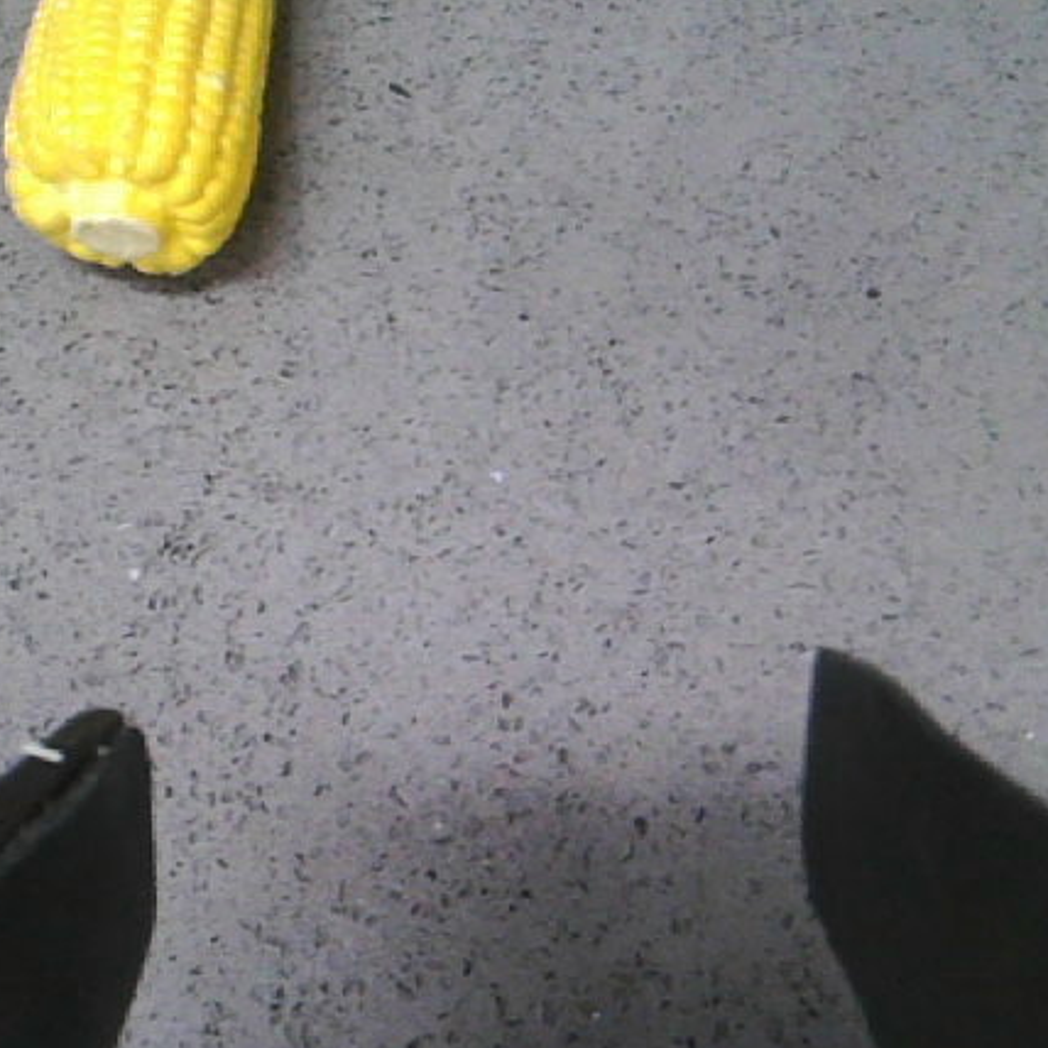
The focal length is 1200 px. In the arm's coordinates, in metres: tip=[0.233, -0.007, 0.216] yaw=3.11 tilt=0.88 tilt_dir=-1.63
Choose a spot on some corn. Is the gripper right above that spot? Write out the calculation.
Corn: pixel (135, 108)
Going straight down, the gripper lands at: (472, 955)
Gap right in the picture ≈ -0.065 m
Gap up in the picture ≈ 0.151 m
Picture right, in the arm's axes = (cos(yaw), sin(yaw)) = (cos(3.11), sin(3.11)) = (-1.000, 0.032)
Picture up, in the arm's axes = (-sin(yaw), cos(yaw)) = (-0.032, -1.000)
Move = gap right * picture right + gap up * picture up = -0.065 * (-1.000, 0.032) + 0.151 * (-0.032, -1.000) = (0.060, -0.153) m
Goal = tip + move = (0.233, -0.007) + (0.060, -0.153) = (0.293, -0.160) m
Distance to move = sqrt(0.060^2 + (-0.153)^2) = 0.164 m
Lined up (within 0.02 m)? 0.164 >= 0.02, so no
